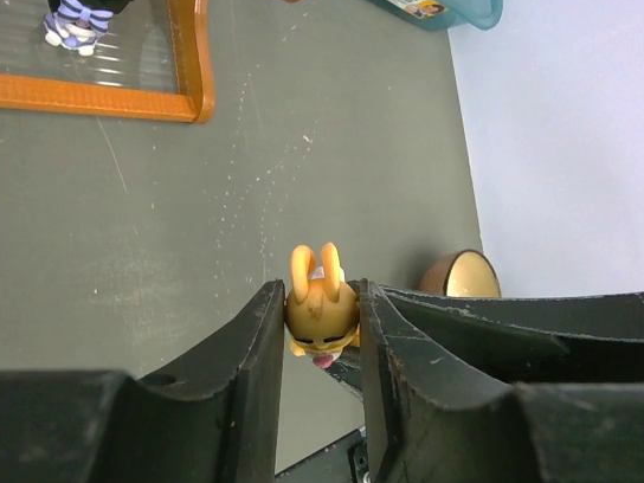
[INFO] relative depth the point at [643, 329] wrt the point at [120, 419]: 0.105 m
[INFO] relative depth the point at [214, 200] wrt the point at [323, 319]: 0.269 m
[INFO] relative depth the point at [292, 76] wrt the point at [18, 217]: 0.177 m
[INFO] sensor-to-point at [236, 294] distance: 0.410 m
[INFO] est. distance the point at [323, 319] to the point at [120, 419]: 0.101 m
[INFO] true distance the point at [643, 329] to the point at [214, 200]: 0.333 m
